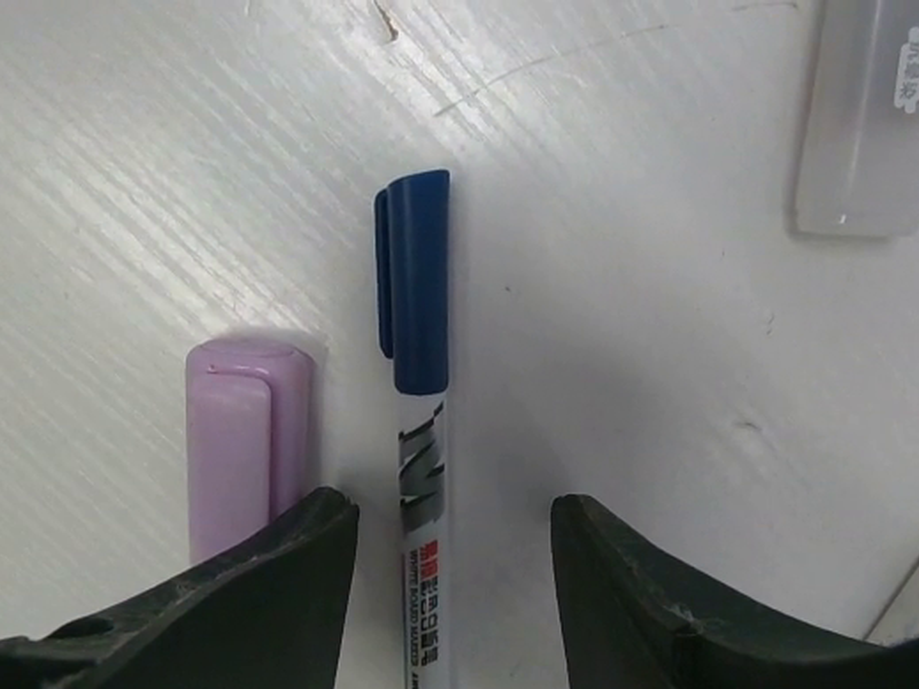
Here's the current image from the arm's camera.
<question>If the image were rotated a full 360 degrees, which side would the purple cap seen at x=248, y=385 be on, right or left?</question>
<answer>left</answer>
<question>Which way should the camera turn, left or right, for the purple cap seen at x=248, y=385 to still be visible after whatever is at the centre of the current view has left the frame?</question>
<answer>left</answer>
